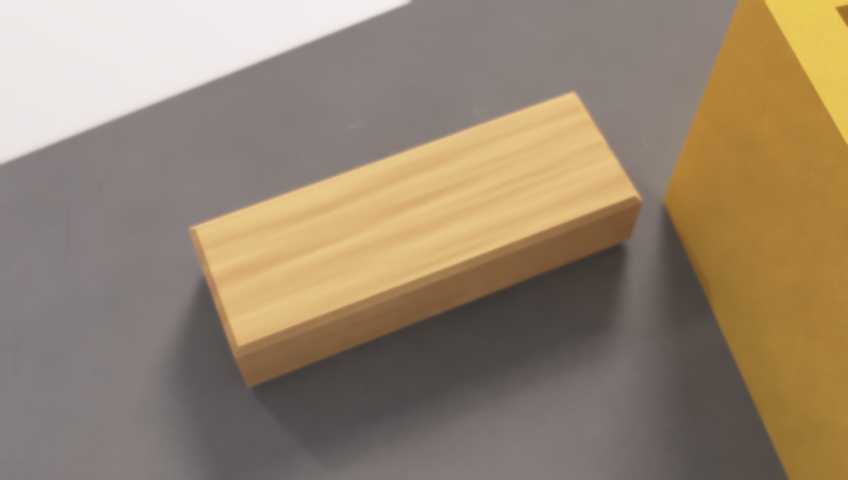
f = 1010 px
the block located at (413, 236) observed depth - 8.4 in
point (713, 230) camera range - 8.5 in
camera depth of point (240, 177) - 9.6 in
